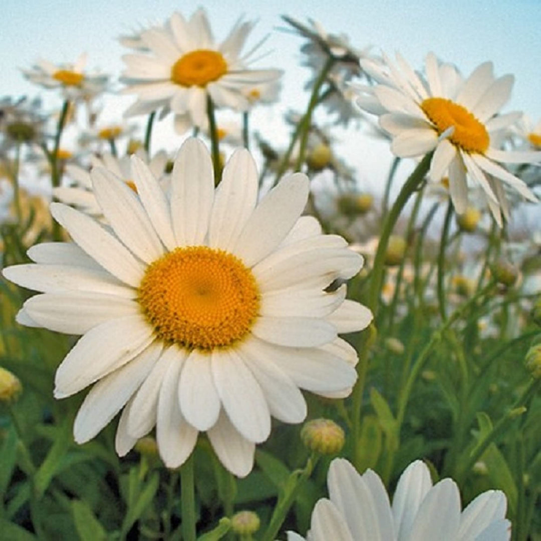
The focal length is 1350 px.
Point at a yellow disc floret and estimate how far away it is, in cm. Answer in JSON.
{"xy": [200, 298], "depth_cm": 28.0}
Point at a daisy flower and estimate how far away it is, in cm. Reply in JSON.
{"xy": [196, 306], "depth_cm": 27.8}
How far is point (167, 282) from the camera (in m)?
0.28
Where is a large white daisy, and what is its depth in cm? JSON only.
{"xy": [449, 124], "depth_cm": 34.8}
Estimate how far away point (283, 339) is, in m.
0.27
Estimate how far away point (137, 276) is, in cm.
28.3
